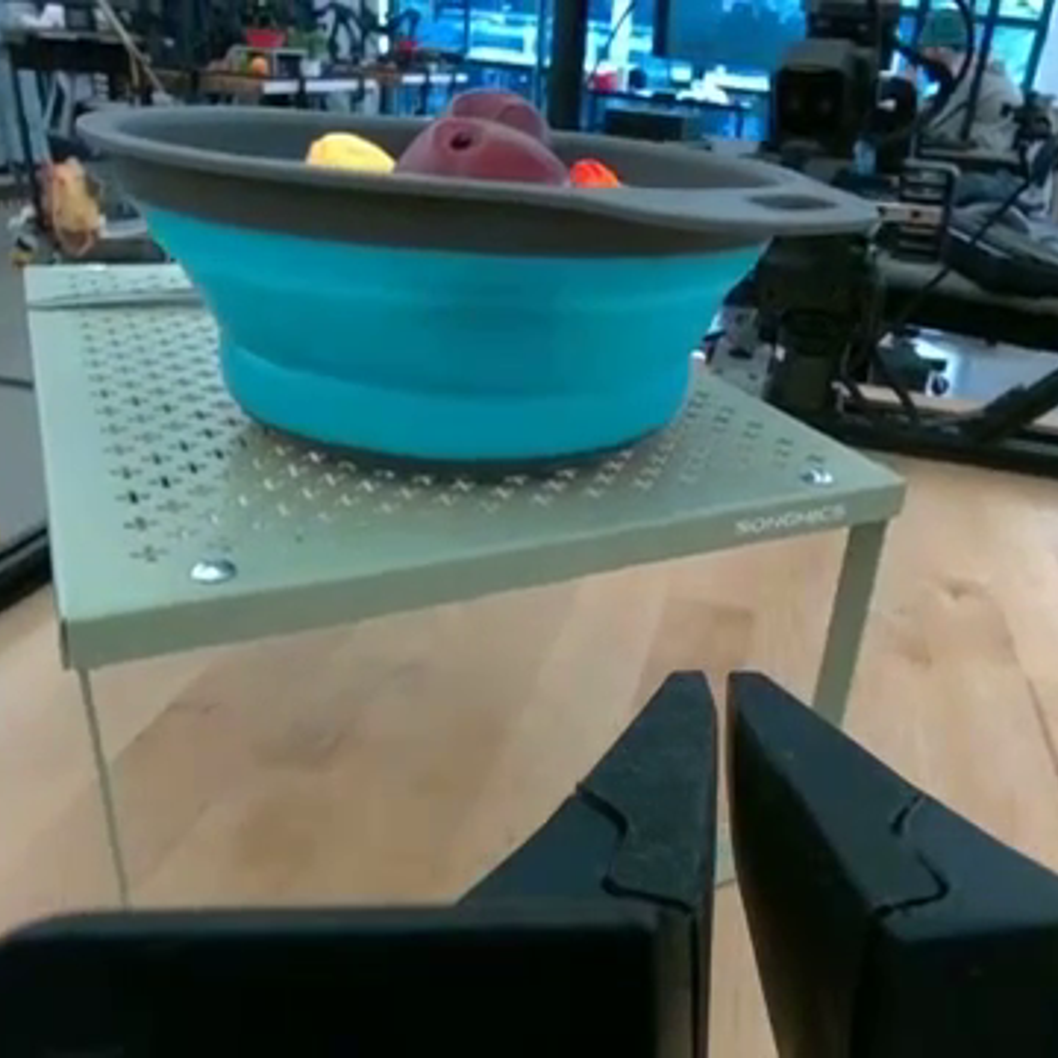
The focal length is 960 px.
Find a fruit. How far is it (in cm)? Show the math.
Location: (471, 148)
Opposite edges: (411, 143), (552, 154)
Size in the image = sqrt((552 - 411)^2 + (154 - 143)^2) = 141 px
Physical size ≈ 3.1 cm
Depth = focal length * physical size / size in the image = 960 * 3.1 / 141 = 21.1 cm
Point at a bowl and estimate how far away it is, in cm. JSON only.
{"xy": [462, 318], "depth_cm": 21.4}
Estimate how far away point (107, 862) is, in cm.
32.3
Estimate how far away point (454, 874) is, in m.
0.33
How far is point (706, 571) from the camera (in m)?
0.55
